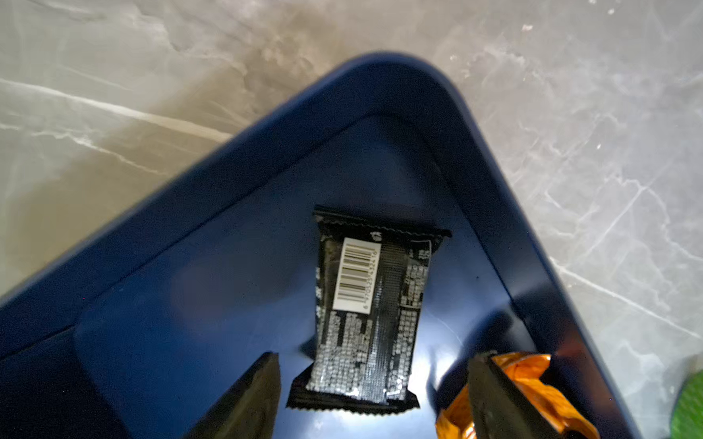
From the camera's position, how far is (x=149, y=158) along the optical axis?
12.4 cm

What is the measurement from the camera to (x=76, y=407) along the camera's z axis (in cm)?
12.6

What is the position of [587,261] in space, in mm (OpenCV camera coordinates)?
(110, 18, 118)

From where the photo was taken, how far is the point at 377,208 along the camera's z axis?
0.12m

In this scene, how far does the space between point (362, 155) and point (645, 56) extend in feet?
0.42

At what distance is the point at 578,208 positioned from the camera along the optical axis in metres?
0.12

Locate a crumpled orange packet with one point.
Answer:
(533, 383)

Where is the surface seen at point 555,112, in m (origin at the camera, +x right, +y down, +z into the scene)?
(0.090, -0.044, 0.112)

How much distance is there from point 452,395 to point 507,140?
0.11 metres

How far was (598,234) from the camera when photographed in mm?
117

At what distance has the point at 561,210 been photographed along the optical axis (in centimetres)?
11.7

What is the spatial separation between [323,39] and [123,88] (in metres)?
0.09

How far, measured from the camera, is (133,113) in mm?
122

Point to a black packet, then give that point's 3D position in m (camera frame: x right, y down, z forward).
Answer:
(367, 300), at (0.007, 0.030, 0.107)

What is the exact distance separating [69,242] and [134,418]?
84 millimetres

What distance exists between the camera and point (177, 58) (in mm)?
119
